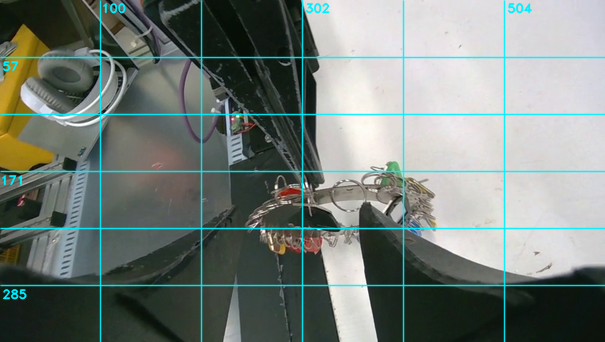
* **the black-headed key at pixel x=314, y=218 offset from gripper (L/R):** 1 centimetre right
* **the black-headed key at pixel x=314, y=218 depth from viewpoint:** 21 centimetres
